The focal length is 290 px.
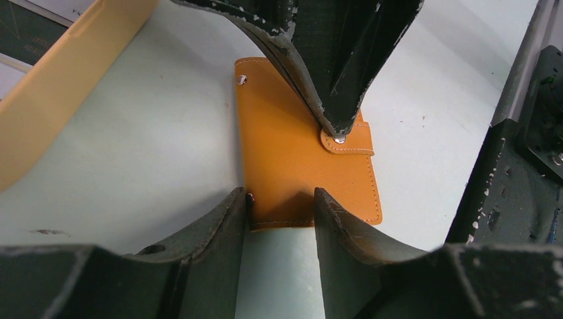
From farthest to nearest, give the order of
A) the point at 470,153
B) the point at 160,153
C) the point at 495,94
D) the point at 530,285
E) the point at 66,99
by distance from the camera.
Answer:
the point at 495,94 → the point at 470,153 → the point at 160,153 → the point at 66,99 → the point at 530,285

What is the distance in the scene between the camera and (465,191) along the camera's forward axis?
215mm

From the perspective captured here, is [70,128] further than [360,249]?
Yes

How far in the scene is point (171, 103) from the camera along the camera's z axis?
0.531ft

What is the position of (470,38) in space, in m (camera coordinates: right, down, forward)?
(0.202, -0.132, 0.304)

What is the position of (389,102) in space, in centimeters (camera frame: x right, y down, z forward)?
(8.3, -4.5, 22.2)

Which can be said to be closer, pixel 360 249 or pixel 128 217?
pixel 360 249

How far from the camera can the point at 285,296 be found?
14.2 cm

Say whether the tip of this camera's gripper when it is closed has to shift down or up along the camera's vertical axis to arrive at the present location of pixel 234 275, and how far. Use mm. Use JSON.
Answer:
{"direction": "down", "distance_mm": 25}

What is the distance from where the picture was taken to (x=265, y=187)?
0.149 metres

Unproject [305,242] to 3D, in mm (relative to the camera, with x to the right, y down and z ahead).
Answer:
(12, 45, 156)

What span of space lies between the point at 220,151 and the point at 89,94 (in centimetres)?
7.0

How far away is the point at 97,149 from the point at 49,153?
0.063 feet

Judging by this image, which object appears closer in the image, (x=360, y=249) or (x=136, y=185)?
(x=360, y=249)

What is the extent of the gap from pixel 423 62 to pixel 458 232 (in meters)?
0.152

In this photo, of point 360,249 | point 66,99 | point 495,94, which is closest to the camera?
point 360,249

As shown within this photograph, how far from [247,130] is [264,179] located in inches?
1.19

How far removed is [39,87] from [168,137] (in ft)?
0.191

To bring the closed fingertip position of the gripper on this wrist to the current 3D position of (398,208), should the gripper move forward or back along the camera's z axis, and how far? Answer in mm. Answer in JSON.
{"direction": "forward", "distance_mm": 36}

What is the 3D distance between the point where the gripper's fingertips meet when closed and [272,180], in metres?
0.008

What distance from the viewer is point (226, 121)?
6.64 inches

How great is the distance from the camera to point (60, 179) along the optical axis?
0.130 meters

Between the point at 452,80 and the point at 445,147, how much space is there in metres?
0.080

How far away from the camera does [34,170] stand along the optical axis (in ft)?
0.418

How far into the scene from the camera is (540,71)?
305 mm

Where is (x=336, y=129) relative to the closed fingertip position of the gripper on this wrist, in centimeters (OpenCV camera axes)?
(3.1, -3.5, 0.9)

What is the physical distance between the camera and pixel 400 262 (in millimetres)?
43
